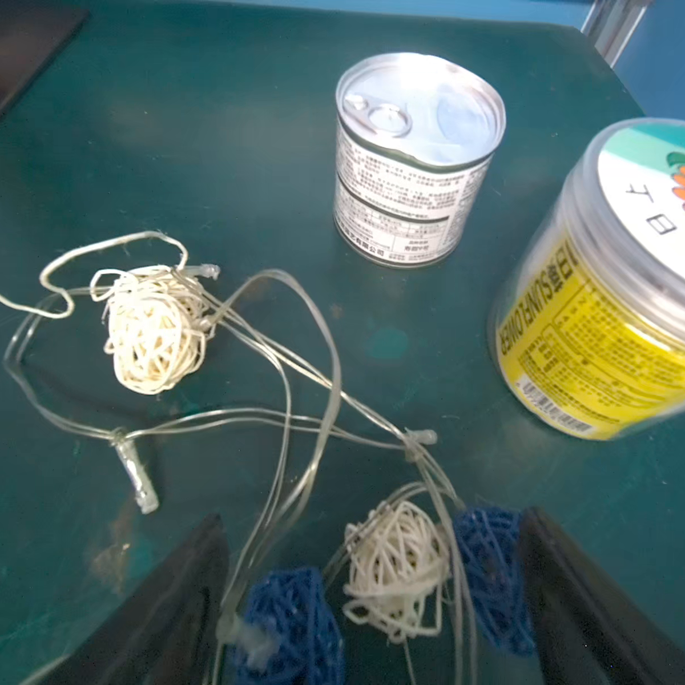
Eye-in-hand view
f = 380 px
How far left or right should I steer the arm to line up with the blue ball at (293, 588) (millimeters)? Use signs: + is left.
Answer: +26
Sideways and up-down adjustment to point the claw at the silver can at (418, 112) (millimeters)? Count left and down as positive.
Answer: -19, -90
How far forward of the tool tip is the blue ball at (293, 588), along the tool axis (millimeters)?
Answer: 7
